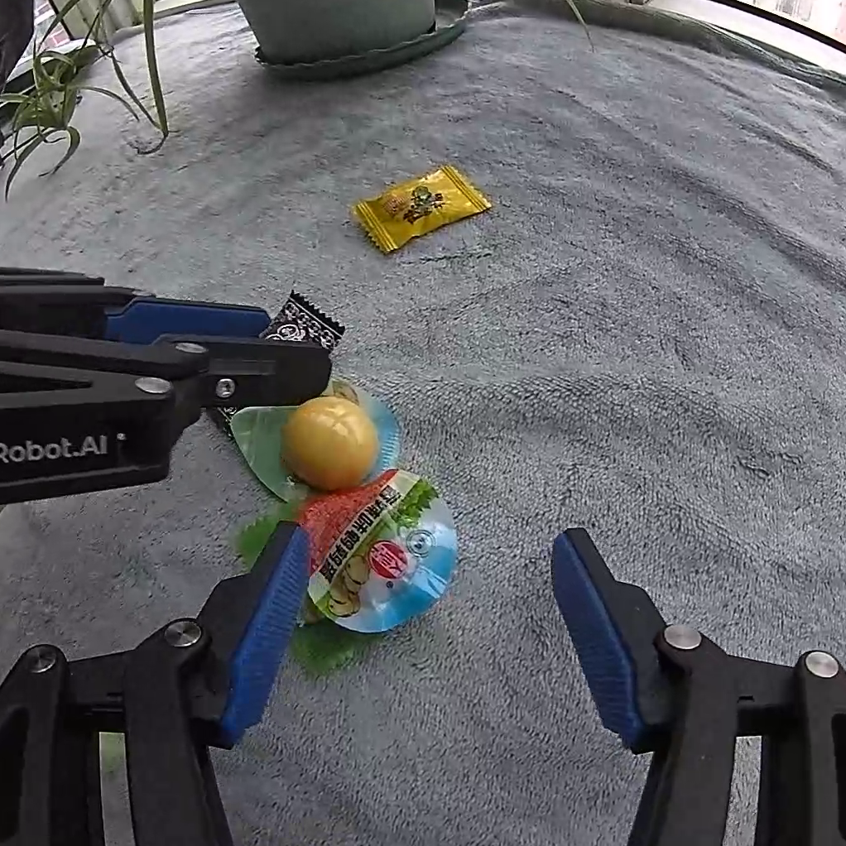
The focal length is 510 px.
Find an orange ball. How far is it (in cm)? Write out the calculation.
Location: (331, 444)
Endpoints: (286, 421), (372, 464)
Size in pixels = √((372 − 286)² + (464 − 421)²) = 96 px
True size ≈ 2.8 cm
Depth = focal length × true size / size in pixels = 510 × 2.8 / 96 = 14.9 cm
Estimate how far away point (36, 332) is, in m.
0.121
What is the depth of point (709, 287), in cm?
15.8
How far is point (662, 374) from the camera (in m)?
0.146
